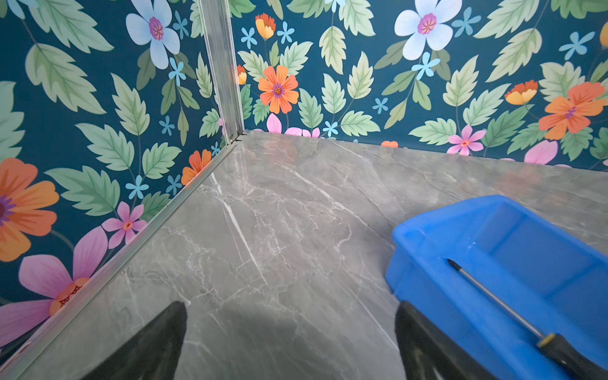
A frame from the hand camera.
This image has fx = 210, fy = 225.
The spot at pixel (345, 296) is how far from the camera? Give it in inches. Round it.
8 inches
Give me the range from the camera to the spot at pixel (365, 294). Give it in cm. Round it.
19 centimeters
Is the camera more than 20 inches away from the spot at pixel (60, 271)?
No
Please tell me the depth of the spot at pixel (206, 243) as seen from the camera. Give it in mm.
239 millimeters
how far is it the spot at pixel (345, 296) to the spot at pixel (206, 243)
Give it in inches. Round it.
6 inches
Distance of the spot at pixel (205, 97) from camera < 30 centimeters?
No
